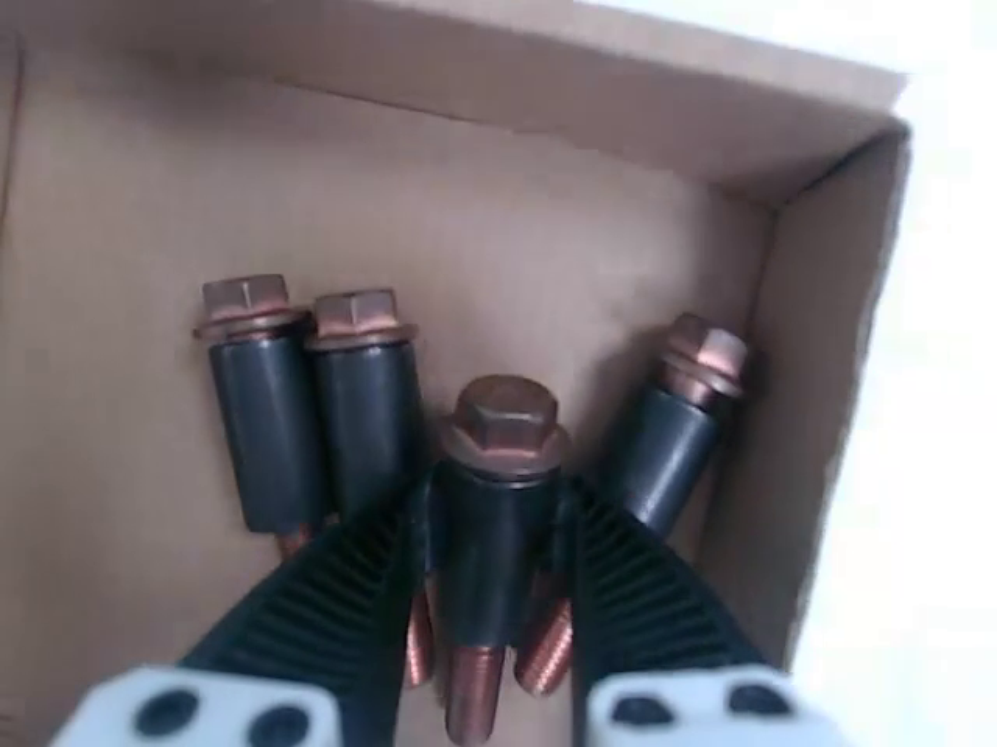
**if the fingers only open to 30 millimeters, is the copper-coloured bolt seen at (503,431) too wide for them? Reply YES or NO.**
NO

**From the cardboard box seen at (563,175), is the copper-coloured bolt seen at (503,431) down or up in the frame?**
down

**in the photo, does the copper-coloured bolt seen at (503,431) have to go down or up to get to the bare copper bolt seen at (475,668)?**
down

